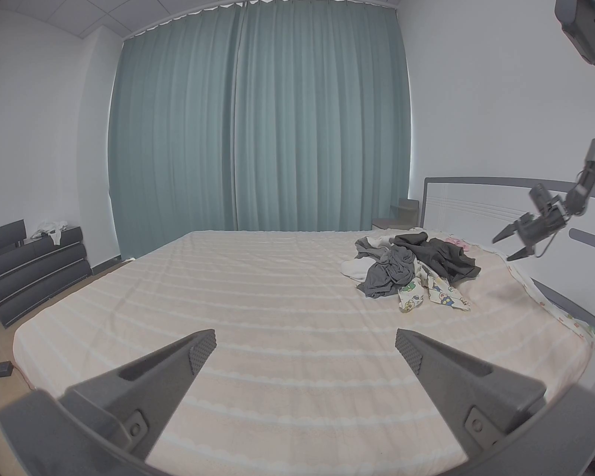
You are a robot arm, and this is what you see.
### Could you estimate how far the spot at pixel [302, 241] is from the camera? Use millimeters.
1227 mm.

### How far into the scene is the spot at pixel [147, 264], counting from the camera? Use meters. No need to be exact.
0.84 m.

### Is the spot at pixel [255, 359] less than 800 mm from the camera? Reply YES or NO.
YES.

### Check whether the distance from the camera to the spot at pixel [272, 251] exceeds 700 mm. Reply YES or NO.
YES.

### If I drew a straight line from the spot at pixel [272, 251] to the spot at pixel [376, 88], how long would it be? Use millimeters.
1801 mm.

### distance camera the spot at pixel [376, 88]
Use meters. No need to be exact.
1.46 m.

